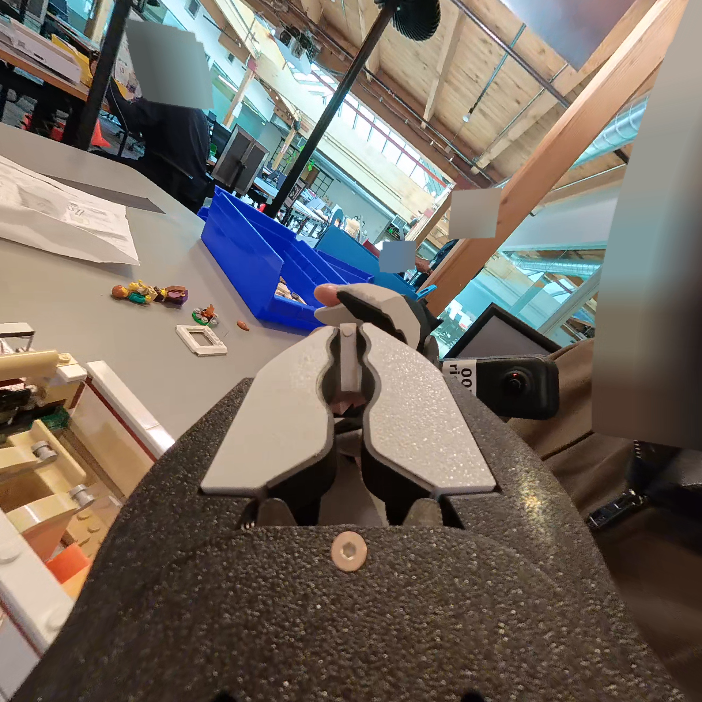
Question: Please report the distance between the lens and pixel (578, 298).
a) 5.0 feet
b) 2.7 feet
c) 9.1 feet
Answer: c) 9.1 feet

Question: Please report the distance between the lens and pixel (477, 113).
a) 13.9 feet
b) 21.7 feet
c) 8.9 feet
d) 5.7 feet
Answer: a) 13.9 feet

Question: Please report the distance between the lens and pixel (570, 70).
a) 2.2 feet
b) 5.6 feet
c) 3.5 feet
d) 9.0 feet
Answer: d) 9.0 feet

